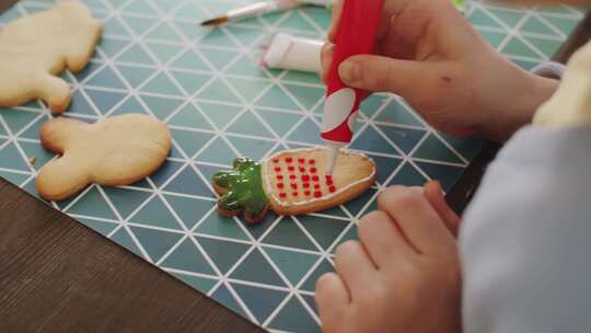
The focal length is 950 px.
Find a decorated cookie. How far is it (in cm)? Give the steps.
Pixel: (291, 183)
Edges: (218, 193), (374, 172)
Span in the image = sqrt((374 - 218)^2 + (193 - 172)^2) = 157 px
True span ≈ 9.7 cm
Depth = focal length * true span / span in the image = 950 * 9.7 / 157 = 58.7 cm
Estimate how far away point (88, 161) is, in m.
0.587
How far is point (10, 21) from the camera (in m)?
0.675
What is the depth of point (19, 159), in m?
0.594
